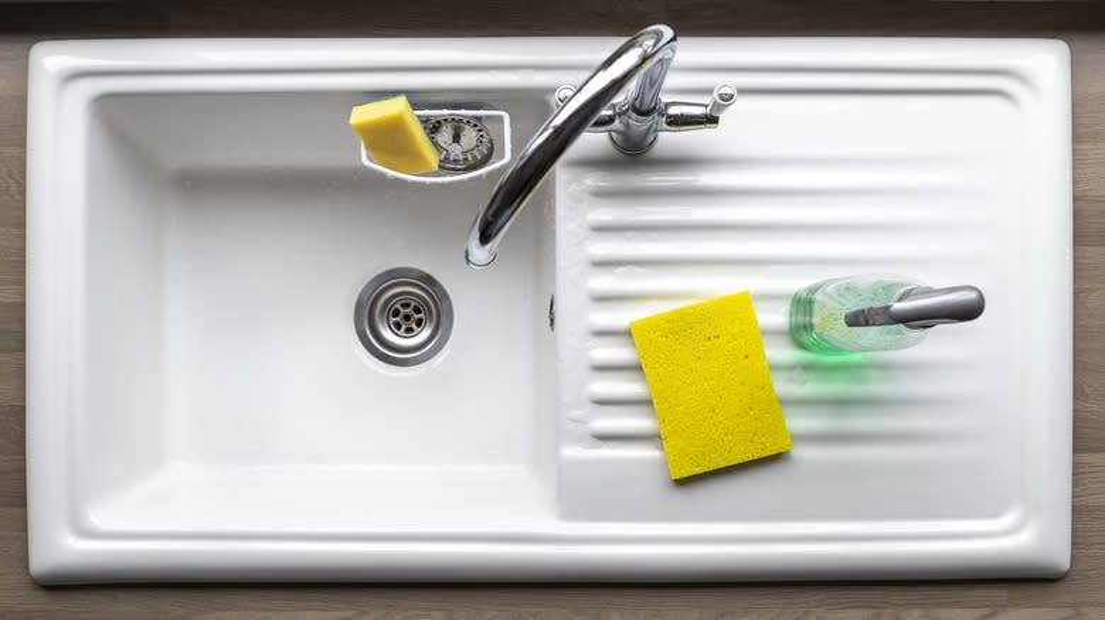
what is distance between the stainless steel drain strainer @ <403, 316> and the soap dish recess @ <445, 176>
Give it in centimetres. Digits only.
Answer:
16.8
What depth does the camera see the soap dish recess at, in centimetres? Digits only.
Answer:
70.8
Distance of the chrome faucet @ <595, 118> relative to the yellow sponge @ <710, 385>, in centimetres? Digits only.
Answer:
27.4
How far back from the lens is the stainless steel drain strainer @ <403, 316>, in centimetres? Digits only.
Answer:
77.5
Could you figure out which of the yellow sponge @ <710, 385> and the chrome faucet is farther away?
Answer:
yellow sponge
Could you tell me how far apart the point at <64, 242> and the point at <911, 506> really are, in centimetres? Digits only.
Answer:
82.4
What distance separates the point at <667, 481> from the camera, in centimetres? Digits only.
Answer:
64.4
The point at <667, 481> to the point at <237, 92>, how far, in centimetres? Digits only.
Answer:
53.9
